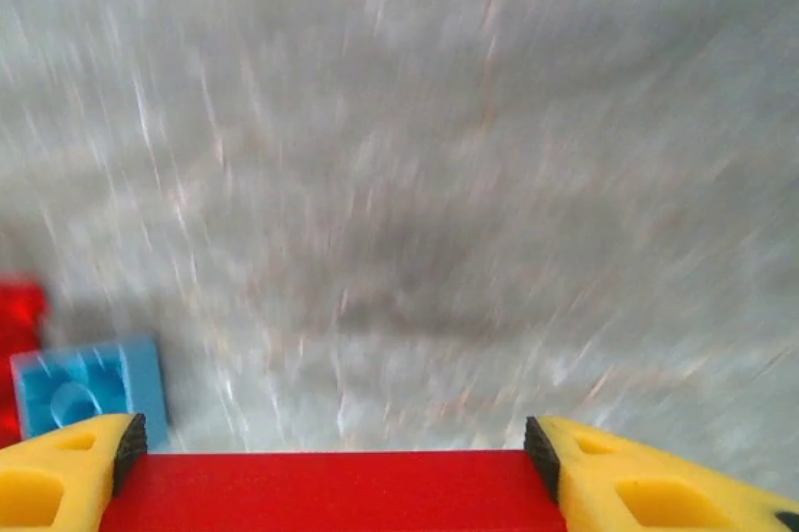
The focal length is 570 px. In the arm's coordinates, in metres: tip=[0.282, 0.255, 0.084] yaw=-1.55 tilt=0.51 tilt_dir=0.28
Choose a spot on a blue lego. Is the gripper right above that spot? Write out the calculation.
Blue lego: pixel (64, 385)
Going straight down, the gripper lands at: (345, 448)
Offset right in the image ≈ -0.084 m
Offset up in the image ≈ -0.003 m
Image right, in the arm's axes = (cos(yaw), sin(yaw)) = (cos(-1.55), sin(-1.55)) = (0.021, -1.000)
Image up, in the arm's axes = (-sin(yaw), cos(yaw)) = (1.000, 0.021)
Move = offset right × image right + offset up × image up = -0.084 × (0.021, -1.000) + (-0.003) × (1.000, 0.021) = (-0.005, 0.084) m
Goal = tip + move = (0.282, 0.255) + (-0.005, 0.084) = (0.277, 0.339) m
Distance to move = √((-0.005)² + 0.084²) = 0.084 m
Lined up (within 0.02 m)? 0.084 ≥ 0.02, so no
